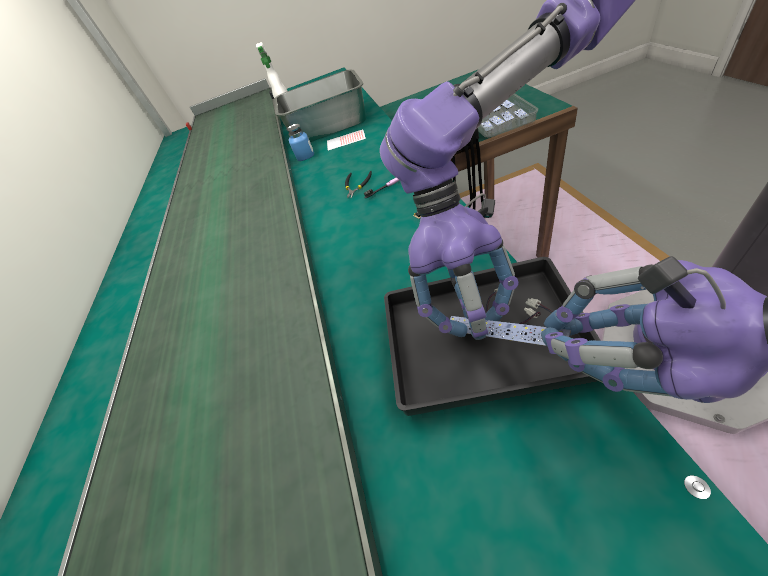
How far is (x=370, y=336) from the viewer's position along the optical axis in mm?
603

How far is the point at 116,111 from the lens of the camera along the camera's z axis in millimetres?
1354

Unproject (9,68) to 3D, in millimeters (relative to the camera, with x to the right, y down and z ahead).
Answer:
(-997, -585, 917)

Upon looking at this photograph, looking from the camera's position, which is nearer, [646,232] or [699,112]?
[646,232]

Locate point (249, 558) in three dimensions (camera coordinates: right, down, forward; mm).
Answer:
(-157, 316, 402)

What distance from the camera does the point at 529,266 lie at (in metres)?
0.59

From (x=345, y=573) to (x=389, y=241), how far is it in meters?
0.57

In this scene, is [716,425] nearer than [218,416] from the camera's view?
No

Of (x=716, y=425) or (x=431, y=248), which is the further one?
(x=716, y=425)

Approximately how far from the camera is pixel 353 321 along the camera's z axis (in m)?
0.63

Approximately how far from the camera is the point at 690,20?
2.25m

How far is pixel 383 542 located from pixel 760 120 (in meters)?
2.75

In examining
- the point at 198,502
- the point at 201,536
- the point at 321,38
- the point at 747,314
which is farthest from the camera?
the point at 321,38

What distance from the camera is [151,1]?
168.3cm

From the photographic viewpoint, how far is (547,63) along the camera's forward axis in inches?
17.60

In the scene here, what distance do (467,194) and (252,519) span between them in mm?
1920

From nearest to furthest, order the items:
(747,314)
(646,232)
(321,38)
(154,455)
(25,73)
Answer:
(747,314) < (154,455) < (25,73) < (646,232) < (321,38)

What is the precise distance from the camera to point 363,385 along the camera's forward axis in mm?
544

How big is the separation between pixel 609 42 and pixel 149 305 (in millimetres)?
3270

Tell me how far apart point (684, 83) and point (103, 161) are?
3.24 metres

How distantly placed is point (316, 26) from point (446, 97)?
2012 mm

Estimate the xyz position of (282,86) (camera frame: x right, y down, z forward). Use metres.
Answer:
(-0.378, -0.751, 1.283)

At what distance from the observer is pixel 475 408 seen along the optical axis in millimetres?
480
